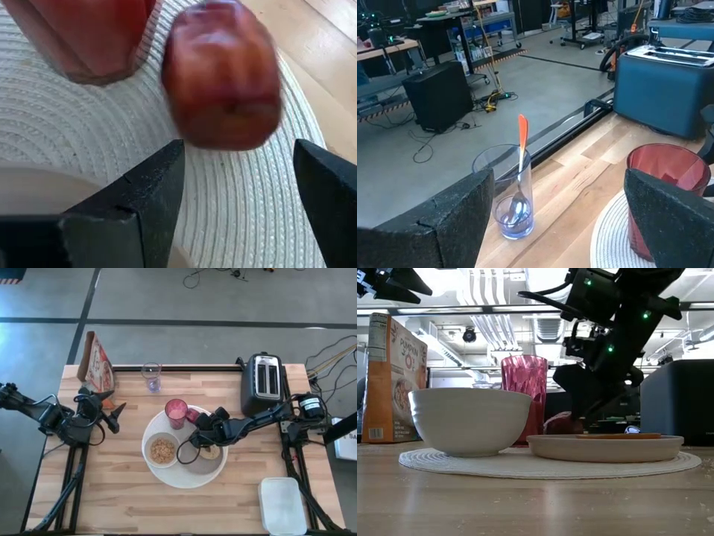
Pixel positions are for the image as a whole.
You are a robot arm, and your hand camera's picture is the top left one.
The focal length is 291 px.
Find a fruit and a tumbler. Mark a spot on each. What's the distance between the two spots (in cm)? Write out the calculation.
Fruit: pixel (222, 73), depth ≈ 10.6 cm
Tumbler: pixel (68, 0), depth ≈ 9.1 cm
Difference in the image plane ≈ 5.3 cm
Depth difference = 10.6 − 9.1 = 1.5 cm
Straight-line distance = √(difference in the image plane² + depth difference²) = √(5.3² + 1.5²) = 5.5 cm
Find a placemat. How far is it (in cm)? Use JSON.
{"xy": [15, 133], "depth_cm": 14.2}
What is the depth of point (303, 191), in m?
0.098
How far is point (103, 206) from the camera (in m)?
0.060
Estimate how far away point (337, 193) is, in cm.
7.6
